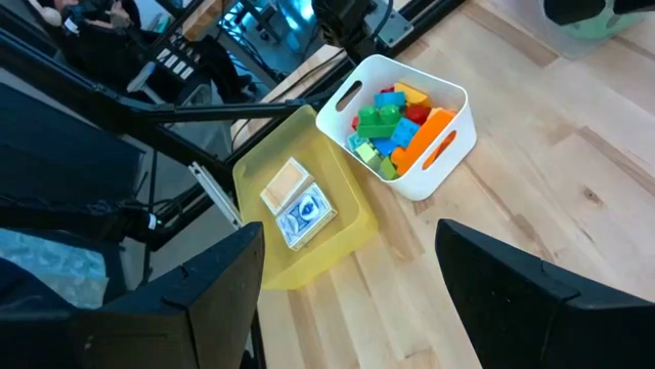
1. Tell me which way, left or right, the TCP should go for the orange block at column 403, row 157.
right
2. Along the gripper's pointing direction, how far is the fingertip plane from the orange block at column 403, row 157? [m] Just the number.
0.308
3. Is the green block at column 366, row 153 inside 0.2 m of the manipulator's finger tips? Answer yes or no.
No.
4. What's the distance from my viewpoint to the red block at column 417, row 112? [m] Just the number.
0.449
5. Q: lateral offset of the red block at column 417, row 112 from the end effector's fingertips. [m] Just the number. Use signs: + is right.
0.111
